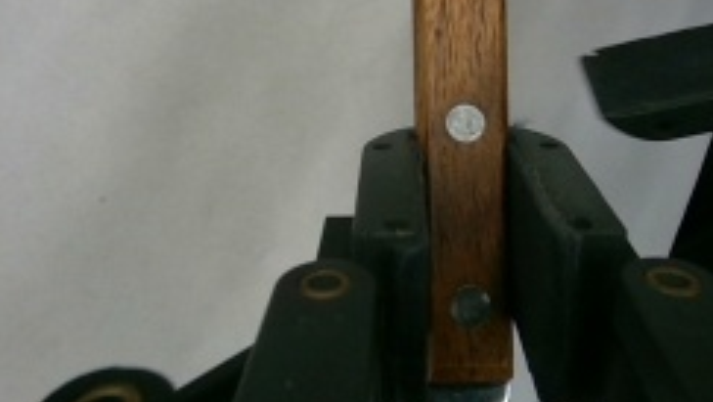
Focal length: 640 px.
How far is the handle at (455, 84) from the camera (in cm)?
8.7
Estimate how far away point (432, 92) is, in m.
0.086
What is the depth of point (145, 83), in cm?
16.3
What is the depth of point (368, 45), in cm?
18.1
